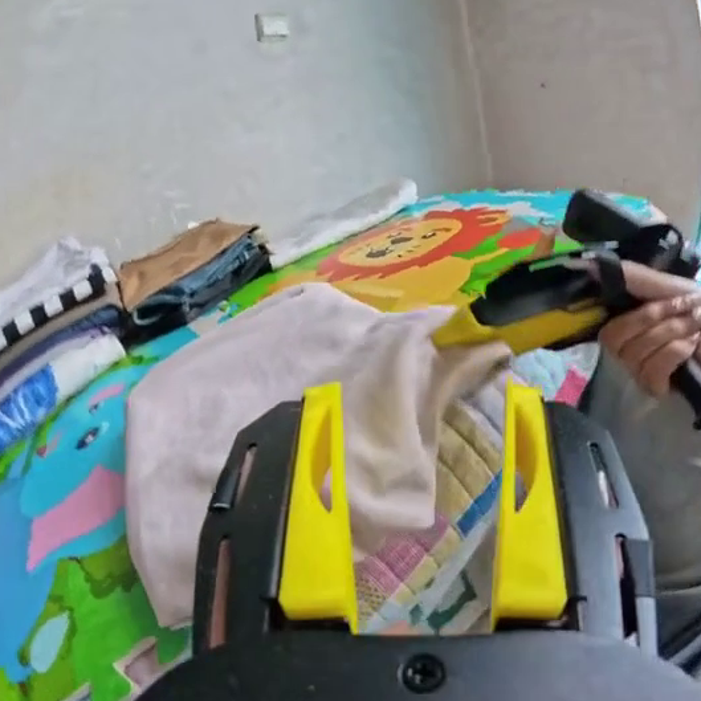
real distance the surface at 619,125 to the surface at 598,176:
26 cm
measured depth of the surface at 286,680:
4 cm
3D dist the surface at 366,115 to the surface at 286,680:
158 cm
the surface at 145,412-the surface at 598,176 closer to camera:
the surface at 145,412
